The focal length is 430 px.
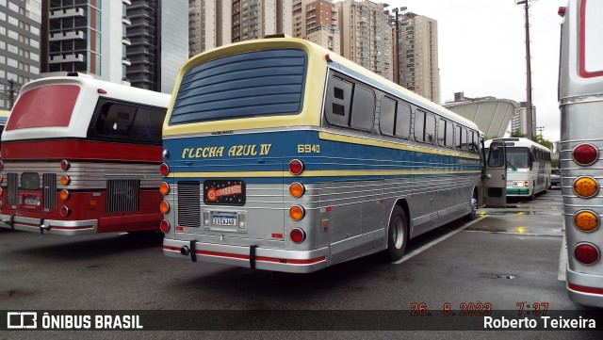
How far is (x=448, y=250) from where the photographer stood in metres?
8.25

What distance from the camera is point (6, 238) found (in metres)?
9.84

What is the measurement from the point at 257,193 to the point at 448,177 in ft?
20.5

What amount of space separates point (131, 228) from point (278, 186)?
4.48 metres

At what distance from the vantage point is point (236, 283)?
19.5 feet

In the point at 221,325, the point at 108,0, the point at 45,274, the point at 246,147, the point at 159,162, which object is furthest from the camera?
the point at 108,0

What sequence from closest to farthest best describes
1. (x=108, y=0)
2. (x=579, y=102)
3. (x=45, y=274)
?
(x=579, y=102)
(x=45, y=274)
(x=108, y=0)

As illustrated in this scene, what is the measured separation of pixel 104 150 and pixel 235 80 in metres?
3.63

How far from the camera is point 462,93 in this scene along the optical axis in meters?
59.9

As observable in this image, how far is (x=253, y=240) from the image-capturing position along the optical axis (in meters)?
5.08

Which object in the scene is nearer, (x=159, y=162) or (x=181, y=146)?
(x=181, y=146)

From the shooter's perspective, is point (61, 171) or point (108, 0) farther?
point (108, 0)

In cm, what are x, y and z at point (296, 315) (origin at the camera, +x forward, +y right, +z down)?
(466, -6, 159)

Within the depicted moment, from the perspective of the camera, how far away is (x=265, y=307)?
4949 millimetres

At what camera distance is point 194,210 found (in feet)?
18.4

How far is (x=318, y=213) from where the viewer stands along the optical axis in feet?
16.1

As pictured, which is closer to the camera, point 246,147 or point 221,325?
point 221,325

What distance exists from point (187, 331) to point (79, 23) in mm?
81352

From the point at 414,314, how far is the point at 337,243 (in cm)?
119

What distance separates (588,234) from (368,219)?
9.62 feet

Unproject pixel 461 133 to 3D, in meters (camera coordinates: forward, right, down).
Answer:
(11.31, 4.21, -0.97)

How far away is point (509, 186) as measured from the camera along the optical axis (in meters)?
20.7

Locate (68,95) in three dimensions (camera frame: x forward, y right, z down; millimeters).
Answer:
(7641, -4155, -1326)
